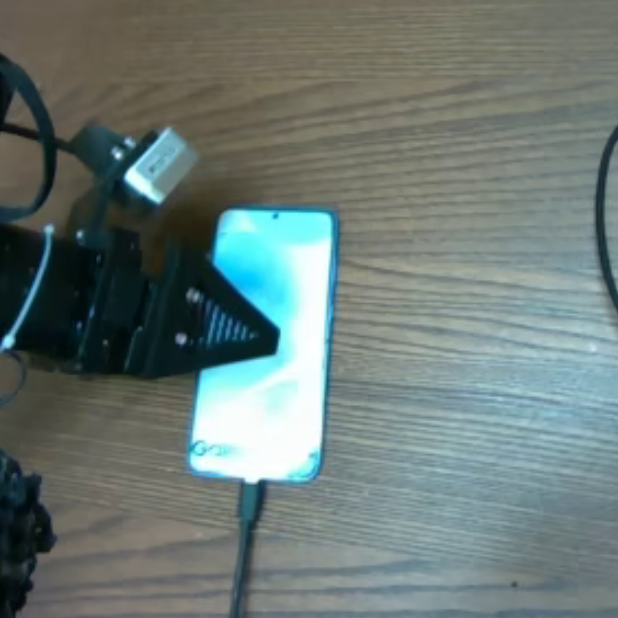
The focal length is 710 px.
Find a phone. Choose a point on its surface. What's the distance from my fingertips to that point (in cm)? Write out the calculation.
Where the fingertips would meet: at (394, 499), depth ≈ 9.5 cm
Phone: at (259, 397), depth ≈ 41.3 cm
Ahead = object depth - fingertip depth = 41.3 - 9.5 = 31.8 cm
Right of the fingertips ≈ -7.9 cm
Down from the fingertips ≈ 5.8 cm
Straight-line distance = √(ahead² + right² + down²) = √(31.8² + (-7.9)² + 5.8²) = 33.3 cm
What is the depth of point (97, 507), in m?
0.425
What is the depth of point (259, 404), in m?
0.411
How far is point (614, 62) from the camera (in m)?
0.437
